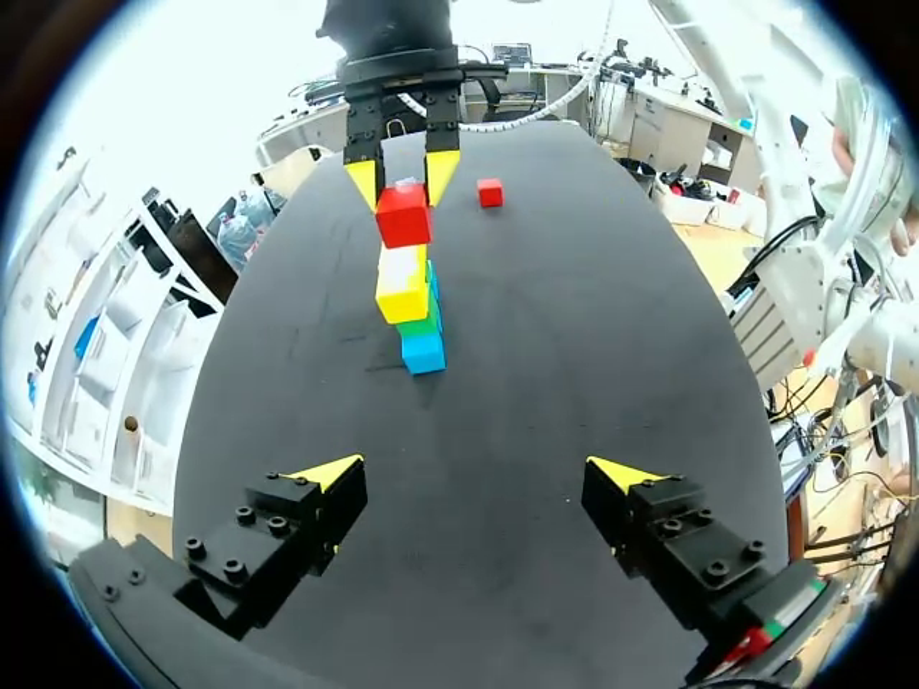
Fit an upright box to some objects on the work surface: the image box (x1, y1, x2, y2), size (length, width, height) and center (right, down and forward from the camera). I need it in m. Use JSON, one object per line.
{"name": "blue block", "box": [402, 333, 447, 375], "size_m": [0.033, 0.017, 0.035], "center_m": [-0.028, 0.010, 0.252]}

